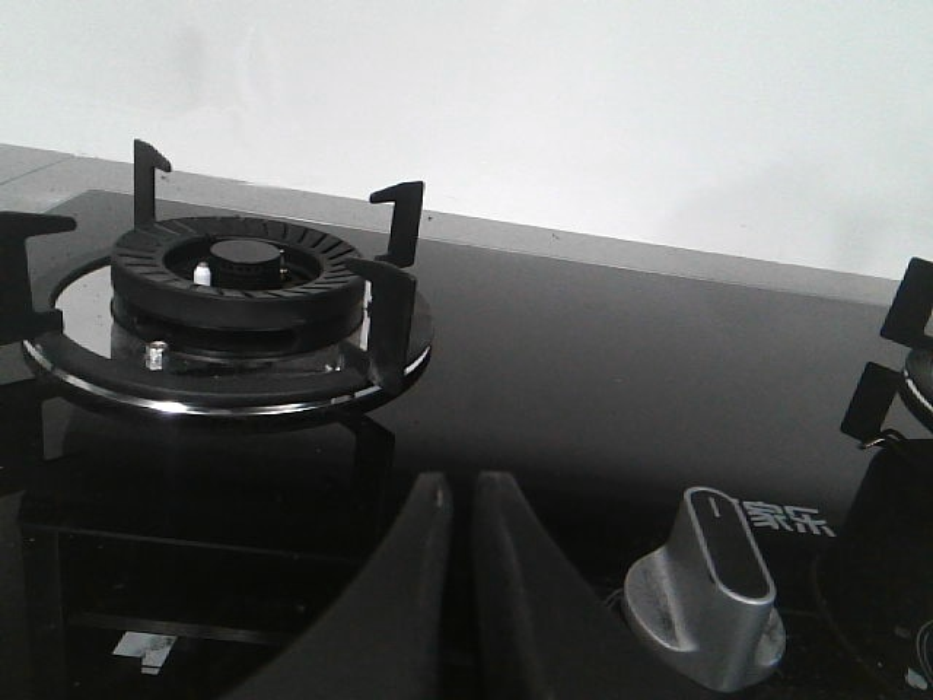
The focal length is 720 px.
Query: How far to go forward till I'm level with the silver knob?
Result: Something like 3.8 cm.
Query: In this wrist-cam shot, is the silver knob on the left or the right side of the fingers?
Result: Should be right.
Query: Need the vertical delta between the gripper's pointing axis and the silver knob in end-effector coordinates.
Result: A correction of 4.6 cm down.
